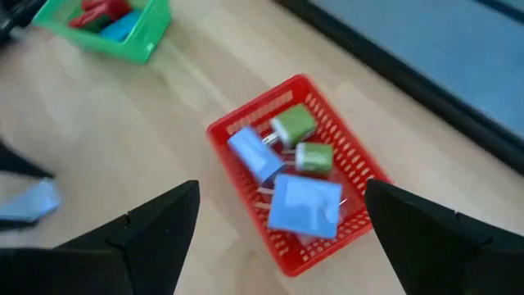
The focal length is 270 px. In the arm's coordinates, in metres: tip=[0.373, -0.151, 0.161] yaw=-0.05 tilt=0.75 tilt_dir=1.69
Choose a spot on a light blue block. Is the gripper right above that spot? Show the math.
Light blue block: at (306, 197)
Spot straight below the gripper: (296, 222)
Gap right in the image ≈ 0.009 m
Gap up in the image ≈ 0.020 m
Image right, in the arm's axes = (cos(yaw), sin(yaw)) = (cos(-0.05), sin(-0.05)) = (0.999, -0.050)
Image up, in the arm's axes = (-sin(yaw), cos(yaw)) = (0.050, 0.999)
Move = gap right * image right + gap up * image up = 0.009 * (0.999, -0.050) + 0.020 * (0.050, 0.999) = (0.010, 0.020) m
Target = tip + move = (0.373, -0.151) + (0.010, 0.020) = (0.383, -0.131) m
Distance to move = sqrt(0.010^2 + 0.020^2) = 0.022 m
Lined up (within 0.02 m)? 0.022 >= 0.02, so no
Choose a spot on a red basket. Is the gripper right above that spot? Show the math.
Red basket: at (297, 257)
Spot straight below the gripper: (296, 222)
Gap right in the image ≈ -0.002 m
Gap up in the image ≈ -0.027 m
Image right, in the arm's axes = (cos(yaw), sin(yaw)) = (cos(-0.05), sin(-0.05)) = (0.999, -0.050)
Image up, in the arm's axes = (-sin(yaw), cos(yaw)) = (0.050, 0.999)
Move = gap right * image right + gap up * image up = -0.002 * (0.999, -0.050) + (-0.027) * (0.050, 0.999) = (-0.003, -0.027) m
Target = tip + move = (0.373, -0.151) + (-0.003, -0.027) = (0.370, -0.178) m
Distance to move = sqrt((-0.003)^2 + (-0.027)^2) = 0.027 m
Lined up (within 0.02 m)? 0.027 >= 0.02, so no
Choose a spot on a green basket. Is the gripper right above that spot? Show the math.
Green basket: at (142, 37)
Spot straight below the gripper: (296, 222)
Gap right in the image ≈ -0.186 m
Gap up in the image ≈ 0.234 m
Image right, in the arm's axes = (cos(yaw), sin(yaw)) = (cos(-0.05), sin(-0.05)) = (0.999, -0.050)
Image up, in the arm's axes = (-sin(yaw), cos(yaw)) = (0.050, 0.999)
Move = gap right * image right + gap up * image up = -0.186 * (0.999, -0.050) + 0.234 * (0.050, 0.999) = (-0.174, 0.243) m
Target = tip + move = (0.373, -0.151) + (-0.174, 0.243) = (0.199, 0.092) m
Distance to move = sqrt((-0.174)^2 + 0.243^2) = 0.299 m
Lined up (within 0.02 m)? 0.299 >= 0.02, so no
